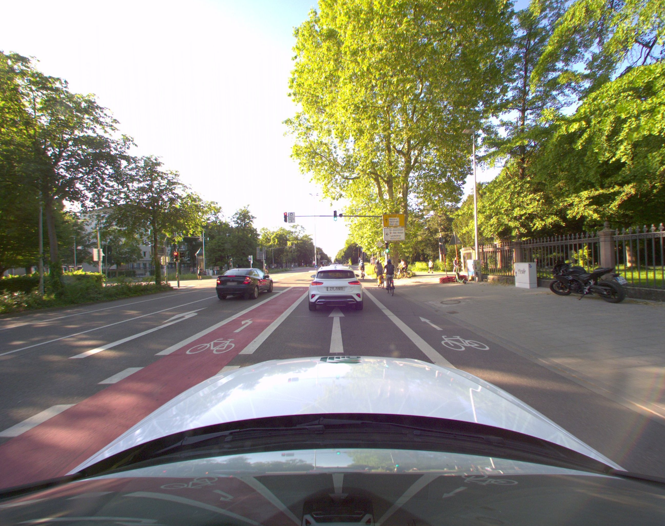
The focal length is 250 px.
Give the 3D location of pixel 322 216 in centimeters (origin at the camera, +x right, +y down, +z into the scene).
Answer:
(-122, -374, 2094)

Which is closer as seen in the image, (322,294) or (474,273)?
(322,294)

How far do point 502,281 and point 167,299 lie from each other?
16879 mm

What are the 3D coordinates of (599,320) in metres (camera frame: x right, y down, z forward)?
(5.69, 1.26, 5.40)

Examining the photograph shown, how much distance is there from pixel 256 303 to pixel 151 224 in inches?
556

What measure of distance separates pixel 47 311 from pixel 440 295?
1725 centimetres

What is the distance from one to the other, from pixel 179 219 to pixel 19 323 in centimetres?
1357

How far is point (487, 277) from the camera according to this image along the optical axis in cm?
1380

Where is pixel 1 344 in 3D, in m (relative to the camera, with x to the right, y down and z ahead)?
(-7.33, 1.77, 5.43)

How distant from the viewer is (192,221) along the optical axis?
69.6 ft

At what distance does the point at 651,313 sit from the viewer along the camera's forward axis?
5473 millimetres

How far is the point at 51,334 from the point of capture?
6109 mm

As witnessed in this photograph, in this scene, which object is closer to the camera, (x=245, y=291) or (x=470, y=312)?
(x=470, y=312)

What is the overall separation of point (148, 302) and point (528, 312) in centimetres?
1465

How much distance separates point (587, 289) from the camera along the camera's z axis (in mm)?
7234

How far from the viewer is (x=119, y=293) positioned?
587 inches

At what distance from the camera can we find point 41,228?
1806cm

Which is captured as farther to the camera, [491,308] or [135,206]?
[135,206]

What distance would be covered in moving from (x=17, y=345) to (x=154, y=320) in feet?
8.09

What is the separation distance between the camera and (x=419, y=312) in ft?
25.8

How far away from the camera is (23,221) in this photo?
1611 centimetres

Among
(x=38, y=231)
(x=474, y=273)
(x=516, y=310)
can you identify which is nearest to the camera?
(x=516, y=310)

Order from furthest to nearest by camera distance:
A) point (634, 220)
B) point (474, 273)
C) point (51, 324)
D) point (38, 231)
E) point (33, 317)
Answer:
point (634, 220), point (38, 231), point (474, 273), point (33, 317), point (51, 324)
